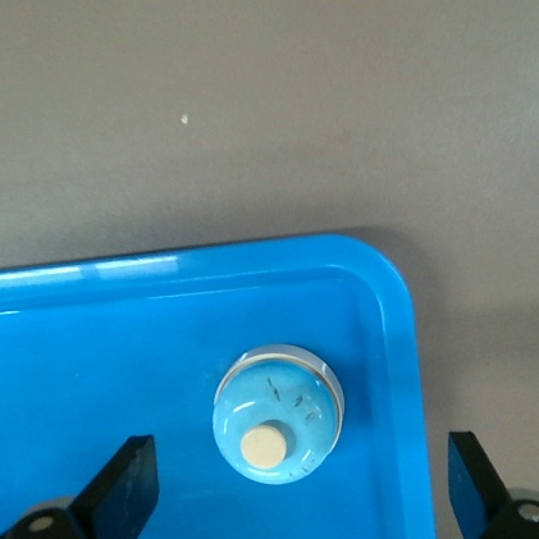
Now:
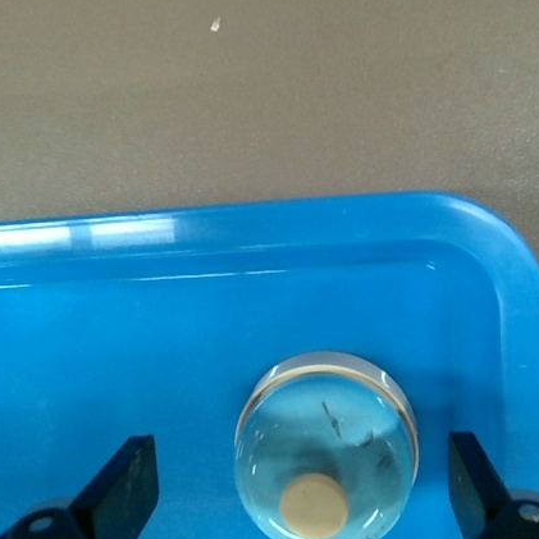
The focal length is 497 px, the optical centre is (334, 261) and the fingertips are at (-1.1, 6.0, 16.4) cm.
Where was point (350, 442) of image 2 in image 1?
[286, 404]
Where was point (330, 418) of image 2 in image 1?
[273, 388]
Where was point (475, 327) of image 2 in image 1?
[371, 322]
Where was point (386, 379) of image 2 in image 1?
[314, 359]
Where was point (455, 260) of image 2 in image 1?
[354, 279]
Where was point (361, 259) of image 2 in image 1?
[294, 279]
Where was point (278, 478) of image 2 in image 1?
[239, 429]
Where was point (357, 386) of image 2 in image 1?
[293, 366]
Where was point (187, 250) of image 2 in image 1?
[173, 279]
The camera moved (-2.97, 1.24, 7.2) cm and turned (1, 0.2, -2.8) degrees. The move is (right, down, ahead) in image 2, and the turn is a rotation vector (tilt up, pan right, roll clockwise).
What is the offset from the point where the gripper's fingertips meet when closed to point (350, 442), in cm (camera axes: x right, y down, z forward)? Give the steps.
Same point in image 1: (286, 404)
Lens distortion: small
Without the rotation = (286, 404) rotated by (-1, -0.2, 2.8) degrees = (277, 411)
Parallax in x = 277 - 350 = -73 px
Pixels from centre = 277 - 334 = -57 px
Depth = (focal length · move right - pixels from centre · move ahead) / parallax = (497 · (-2.97) - (-57) · 7.2) / (-73) = (-1476.09 - (-410.4)) / (-73) = -1065.69 / (-73) = 14.6 cm
Right of the camera = (x - centre x) · depth / focal length = (350 - 334) · 14.6 / 497 = 0.5 cm
Down from the camera = (y - centre y) · depth / focal length = (442 - 261) · 14.6 / 497 = 5.3 cm
From the fingertips = (right, down, depth) - fingertips = (0.5, 5.3, 14.6) - (-1.1, 6.0, 16.4) = (1.6, -0.7, -1.8) cm
If I closed now, would that point be between the fingertips? yes
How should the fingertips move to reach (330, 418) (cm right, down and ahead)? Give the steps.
Same point in image 1: (273, 388)
Lens distortion: small
Without the rotation = (273, 388) rotated by (-1, -0.2, 2.8) degrees = (265, 394)
Parallax in x = 265 - 330 = -65 px
Pixels from centre = 265 - 334 = -69 px
Depth = (focal length · move right - pixels from centre · move ahead) / parallax = (497 · (-2.97) - (-69) · 7.2) / (-65) = (-1476.09 - (-496.8)) / (-65) = -979.29 / (-65) = 15.1 cm
Right of the camera = (x - centre x) · depth / focal length = (330 - 334) · 15.1 / 497 = -0.1 cm
Down from the camera = (y - centre y) · depth / focal length = (418 - 261) · 15.1 / 497 = 4.8 cm
From the fingertips = (right, down, depth) - fingertips = (-0.1, 4.8, 15.1) - (-1.1, 6.0, 16.4) = (1.0, -1.2, -1.3) cm
If I closed now, would that point be between the fingertips? maybe
